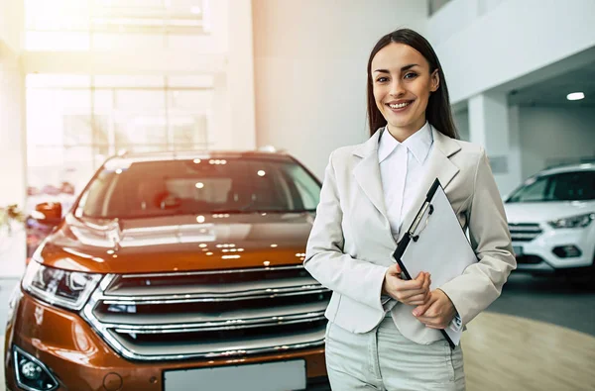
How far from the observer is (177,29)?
10000 millimetres

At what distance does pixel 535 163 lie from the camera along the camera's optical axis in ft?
22.3

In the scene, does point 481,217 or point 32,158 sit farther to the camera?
point 32,158

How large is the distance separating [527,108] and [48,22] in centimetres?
772

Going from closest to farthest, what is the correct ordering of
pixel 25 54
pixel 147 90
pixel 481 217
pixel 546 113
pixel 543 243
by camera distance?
pixel 481 217 → pixel 543 243 → pixel 546 113 → pixel 25 54 → pixel 147 90

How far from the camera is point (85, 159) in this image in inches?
435

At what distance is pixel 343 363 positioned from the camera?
1.10 m

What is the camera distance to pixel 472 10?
7262mm

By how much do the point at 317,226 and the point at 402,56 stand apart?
381mm

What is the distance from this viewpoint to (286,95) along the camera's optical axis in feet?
27.0

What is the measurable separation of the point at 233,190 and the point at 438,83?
1.82m

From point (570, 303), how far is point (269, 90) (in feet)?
16.5

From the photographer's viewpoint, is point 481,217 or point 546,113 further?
point 546,113

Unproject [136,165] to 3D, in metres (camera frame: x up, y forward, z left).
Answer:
(0.15, 2.90, 0.84)

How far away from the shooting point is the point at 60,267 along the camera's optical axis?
6.06 feet

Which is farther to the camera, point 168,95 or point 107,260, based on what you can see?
point 168,95

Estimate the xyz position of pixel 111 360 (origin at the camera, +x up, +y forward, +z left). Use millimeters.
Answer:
(-495, 1668, 556)

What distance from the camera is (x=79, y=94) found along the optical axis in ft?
35.0

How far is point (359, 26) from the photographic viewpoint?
8484 millimetres

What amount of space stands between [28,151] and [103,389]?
7404 mm

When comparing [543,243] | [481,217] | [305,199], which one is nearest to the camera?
[481,217]

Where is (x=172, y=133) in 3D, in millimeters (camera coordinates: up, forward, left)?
(1253, 11188, 2515)

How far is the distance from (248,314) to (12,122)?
7452 mm
